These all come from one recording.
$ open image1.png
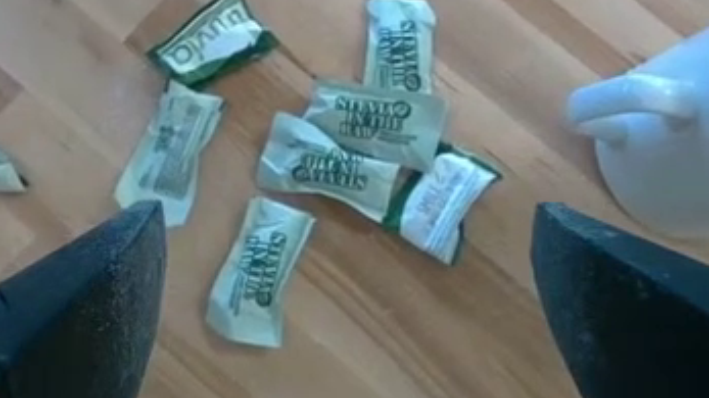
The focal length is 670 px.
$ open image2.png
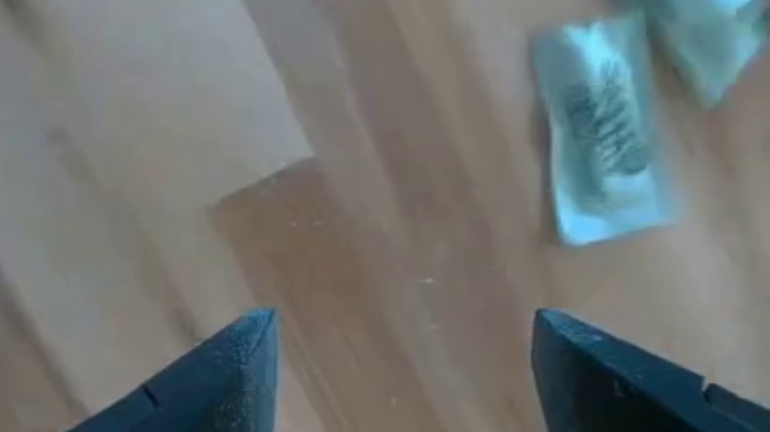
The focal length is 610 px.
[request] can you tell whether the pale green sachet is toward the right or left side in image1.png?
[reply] left
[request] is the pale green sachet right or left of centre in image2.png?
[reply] right
